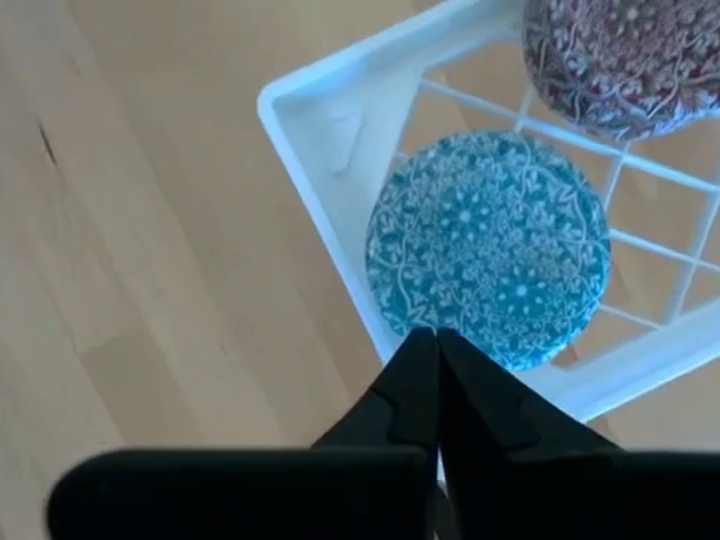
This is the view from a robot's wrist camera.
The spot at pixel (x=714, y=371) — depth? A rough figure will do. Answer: 12 inches.
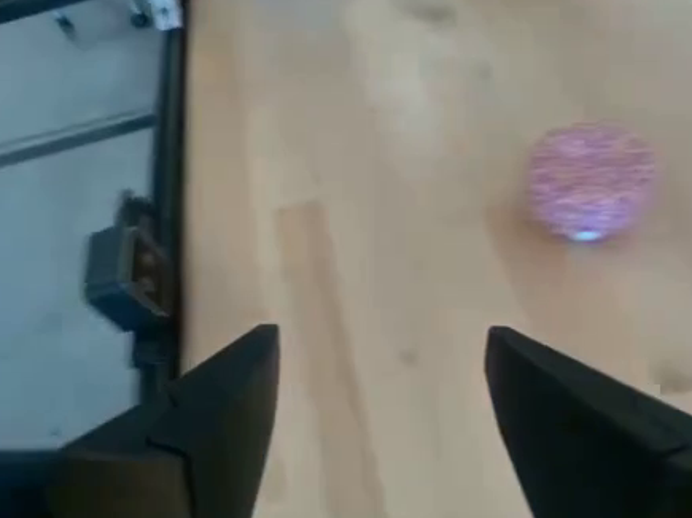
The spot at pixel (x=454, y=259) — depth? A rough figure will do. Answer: 12 inches.
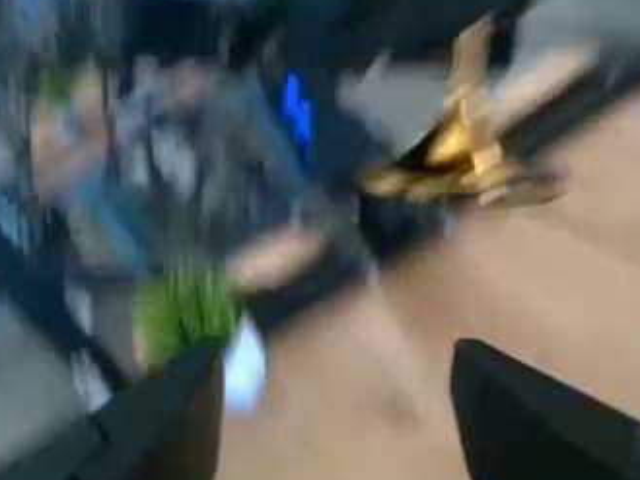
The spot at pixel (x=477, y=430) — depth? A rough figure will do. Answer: 4 inches.
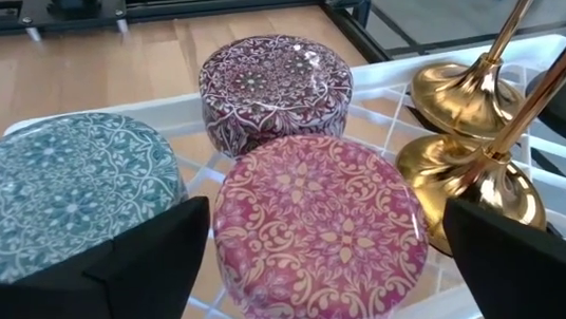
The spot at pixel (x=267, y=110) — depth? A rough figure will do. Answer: 5 inches.
